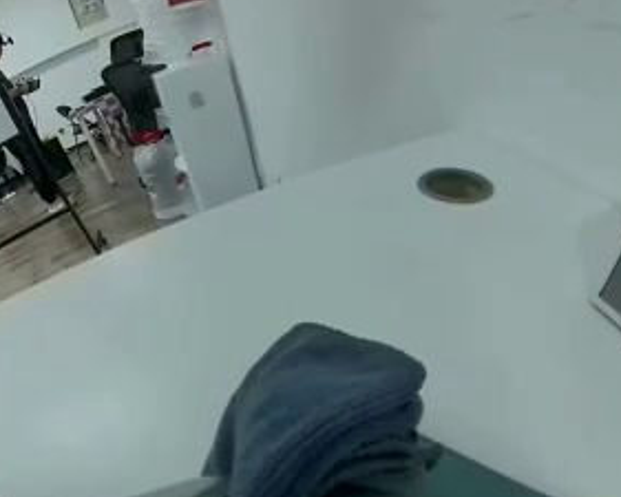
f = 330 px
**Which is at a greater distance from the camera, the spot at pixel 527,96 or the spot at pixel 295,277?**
The spot at pixel 527,96

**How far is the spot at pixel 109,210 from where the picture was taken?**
Approximately 2.182 m

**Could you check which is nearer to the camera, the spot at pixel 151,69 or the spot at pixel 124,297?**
The spot at pixel 124,297

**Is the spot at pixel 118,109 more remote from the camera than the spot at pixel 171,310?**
Yes

